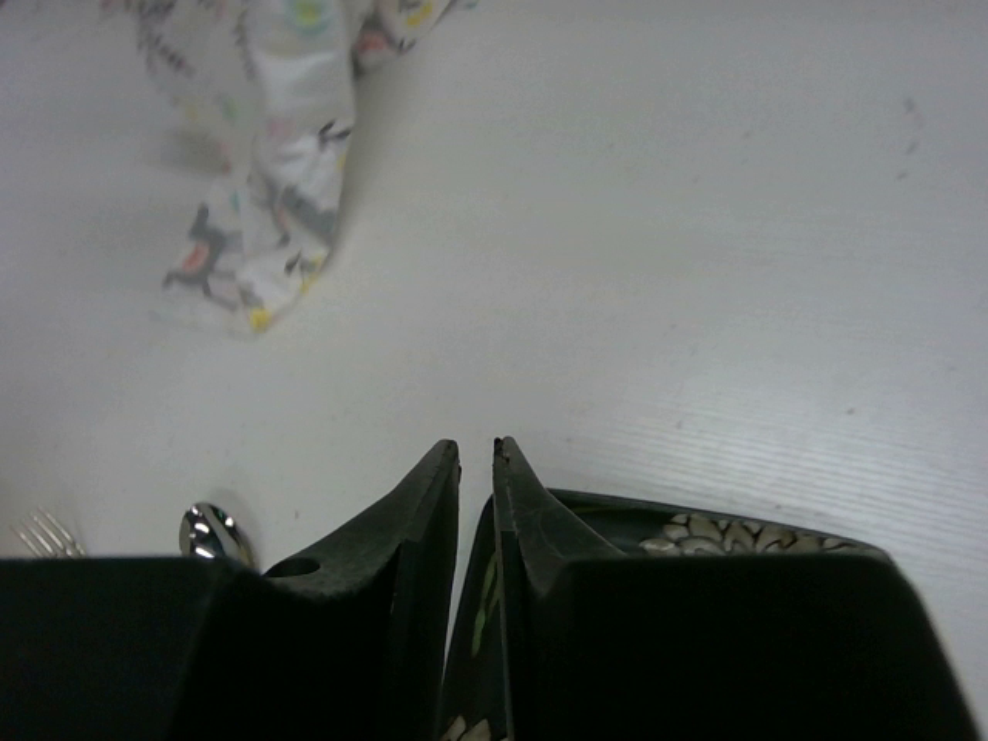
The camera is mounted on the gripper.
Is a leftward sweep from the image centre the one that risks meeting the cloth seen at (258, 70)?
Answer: yes
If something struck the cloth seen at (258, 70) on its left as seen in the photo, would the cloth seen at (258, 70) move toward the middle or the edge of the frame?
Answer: the middle
